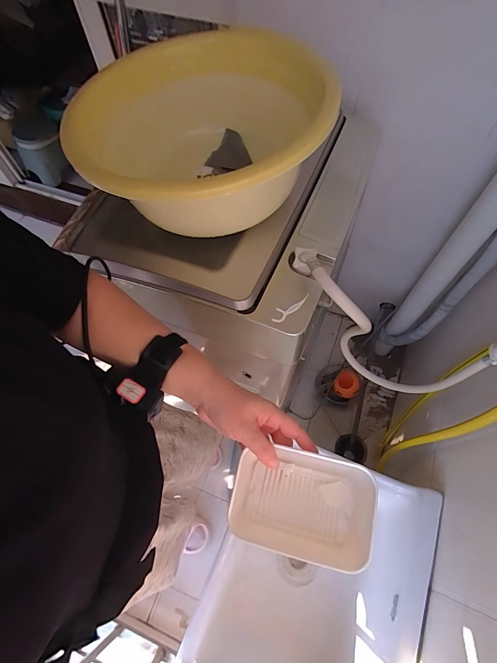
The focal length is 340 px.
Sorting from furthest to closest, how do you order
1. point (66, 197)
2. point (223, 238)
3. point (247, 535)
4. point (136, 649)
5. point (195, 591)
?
point (66, 197)
point (195, 591)
point (136, 649)
point (223, 238)
point (247, 535)

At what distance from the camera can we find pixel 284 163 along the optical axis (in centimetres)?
39.2

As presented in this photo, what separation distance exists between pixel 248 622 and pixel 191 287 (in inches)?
34.85

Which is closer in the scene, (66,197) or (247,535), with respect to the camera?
(247,535)

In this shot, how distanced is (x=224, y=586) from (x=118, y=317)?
33.80 inches

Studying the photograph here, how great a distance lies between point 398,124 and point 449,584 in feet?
3.59

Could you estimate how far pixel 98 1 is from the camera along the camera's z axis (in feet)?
3.01

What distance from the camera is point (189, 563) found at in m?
1.15

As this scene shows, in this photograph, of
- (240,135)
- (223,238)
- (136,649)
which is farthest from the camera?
(136,649)

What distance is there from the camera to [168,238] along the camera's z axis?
560 millimetres

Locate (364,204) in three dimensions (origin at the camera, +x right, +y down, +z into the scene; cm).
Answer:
(40.8, -44.9, 120.7)

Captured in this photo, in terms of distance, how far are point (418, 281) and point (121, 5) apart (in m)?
1.17

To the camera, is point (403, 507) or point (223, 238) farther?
point (403, 507)

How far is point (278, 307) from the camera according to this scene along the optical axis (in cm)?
52.1

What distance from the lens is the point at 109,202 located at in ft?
1.83

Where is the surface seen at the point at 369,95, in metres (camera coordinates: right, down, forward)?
(0.318, -0.622, 0.900)

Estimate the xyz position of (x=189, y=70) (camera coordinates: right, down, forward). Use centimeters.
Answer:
(-9.9, -43.7, 57.3)

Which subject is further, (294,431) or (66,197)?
(66,197)

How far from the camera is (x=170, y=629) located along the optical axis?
1.08m

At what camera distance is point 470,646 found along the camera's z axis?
529 mm

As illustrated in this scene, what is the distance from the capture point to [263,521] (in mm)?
369

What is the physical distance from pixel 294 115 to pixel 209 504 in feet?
3.92

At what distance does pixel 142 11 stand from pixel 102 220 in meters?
0.66
